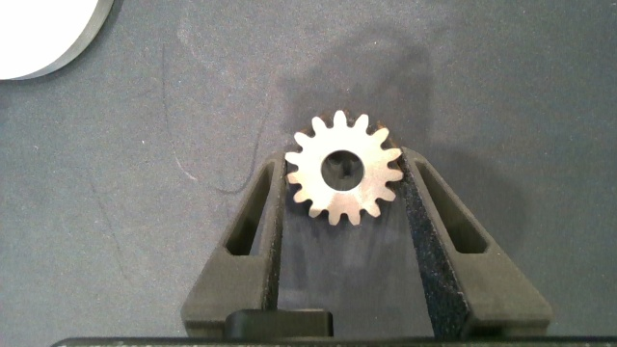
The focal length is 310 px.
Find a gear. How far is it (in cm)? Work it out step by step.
Location: (335, 139)
Endpoints: (339, 111), (348, 218)
Size in pixels = √((348 - 339)² + (218 - 111)²) = 107 px
Physical size ≈ 4.1 cm
Distance = focal length × physical size / size in pixels = 310 × 4.1 / 107 = 11.9 cm
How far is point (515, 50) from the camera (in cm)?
11.6
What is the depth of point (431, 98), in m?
0.124
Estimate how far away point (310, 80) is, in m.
0.129
